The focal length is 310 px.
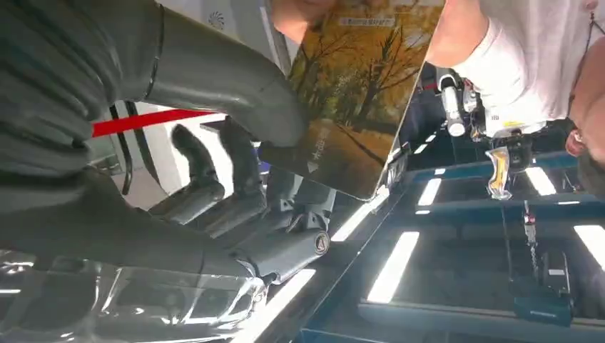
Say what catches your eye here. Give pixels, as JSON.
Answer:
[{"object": "card", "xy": [352, 93]}]

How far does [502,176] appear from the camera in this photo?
1.275 meters
